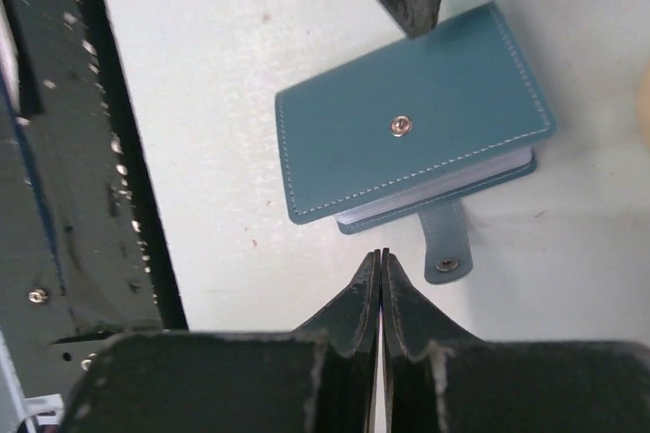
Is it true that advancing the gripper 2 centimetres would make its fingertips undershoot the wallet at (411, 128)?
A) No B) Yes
B
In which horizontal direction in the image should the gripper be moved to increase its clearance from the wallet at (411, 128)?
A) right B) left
B
